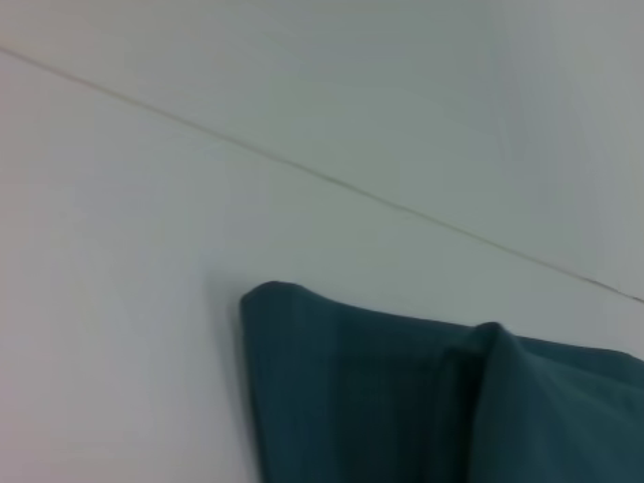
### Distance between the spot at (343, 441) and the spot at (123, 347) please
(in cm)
7.0 cm

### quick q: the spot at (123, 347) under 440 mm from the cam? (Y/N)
Y

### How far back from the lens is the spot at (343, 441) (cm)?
24.6 cm

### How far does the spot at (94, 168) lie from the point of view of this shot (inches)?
10.5 in

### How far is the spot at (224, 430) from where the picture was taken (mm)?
229 mm

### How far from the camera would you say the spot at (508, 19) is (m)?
0.579 m

